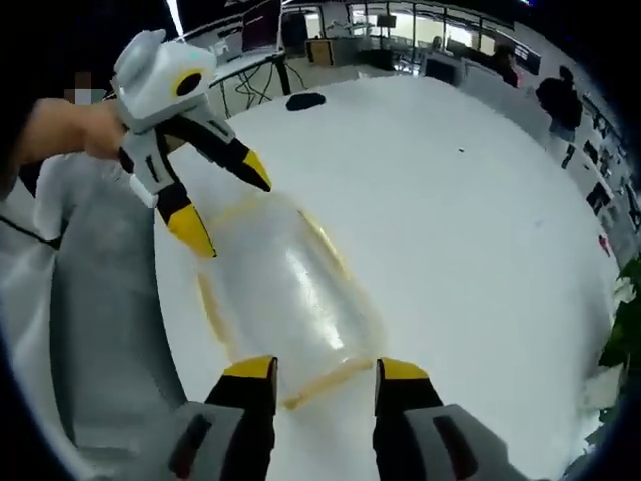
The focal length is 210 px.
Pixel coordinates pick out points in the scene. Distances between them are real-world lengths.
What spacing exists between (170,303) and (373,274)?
26.6cm

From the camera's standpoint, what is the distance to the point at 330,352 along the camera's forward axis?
0.632ft

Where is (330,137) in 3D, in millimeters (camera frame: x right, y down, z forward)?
(16, -224, 359)

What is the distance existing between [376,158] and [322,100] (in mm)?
282

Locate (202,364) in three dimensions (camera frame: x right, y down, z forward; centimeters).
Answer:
(-13.6, 12.6, 19.1)

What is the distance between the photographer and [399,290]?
0.706 ft

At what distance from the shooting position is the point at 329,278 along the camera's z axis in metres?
0.230

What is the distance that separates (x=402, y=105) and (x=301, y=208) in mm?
440

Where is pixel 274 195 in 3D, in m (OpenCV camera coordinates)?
(-0.068, -0.087, 0.296)

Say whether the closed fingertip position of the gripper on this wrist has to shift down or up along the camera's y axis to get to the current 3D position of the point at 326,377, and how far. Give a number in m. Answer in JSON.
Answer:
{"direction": "down", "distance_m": 0.063}

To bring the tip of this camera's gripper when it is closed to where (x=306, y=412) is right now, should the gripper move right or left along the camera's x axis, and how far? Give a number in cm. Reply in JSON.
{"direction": "left", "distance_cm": 2.5}

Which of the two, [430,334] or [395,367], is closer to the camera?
[395,367]

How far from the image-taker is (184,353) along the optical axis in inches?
7.77

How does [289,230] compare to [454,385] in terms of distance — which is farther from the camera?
[289,230]

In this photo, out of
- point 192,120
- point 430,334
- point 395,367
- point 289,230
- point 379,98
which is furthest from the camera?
point 379,98

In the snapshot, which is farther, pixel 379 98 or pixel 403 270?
pixel 379 98

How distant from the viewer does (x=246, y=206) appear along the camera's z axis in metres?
0.292

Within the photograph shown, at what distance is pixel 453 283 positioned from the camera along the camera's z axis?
0.211 meters

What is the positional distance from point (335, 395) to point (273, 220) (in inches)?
8.70

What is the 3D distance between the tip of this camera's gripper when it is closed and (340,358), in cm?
7.7

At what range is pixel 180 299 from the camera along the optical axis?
232mm

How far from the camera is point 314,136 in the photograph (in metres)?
0.366

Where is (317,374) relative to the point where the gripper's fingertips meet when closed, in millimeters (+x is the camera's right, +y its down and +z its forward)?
(-15, 61, 55)

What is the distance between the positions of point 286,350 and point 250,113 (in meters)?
0.591

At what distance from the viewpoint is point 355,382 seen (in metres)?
0.176

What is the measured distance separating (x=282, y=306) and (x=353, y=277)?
0.082 metres

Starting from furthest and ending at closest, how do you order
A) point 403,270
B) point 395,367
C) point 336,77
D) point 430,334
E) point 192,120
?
point 336,77
point 403,270
point 430,334
point 192,120
point 395,367
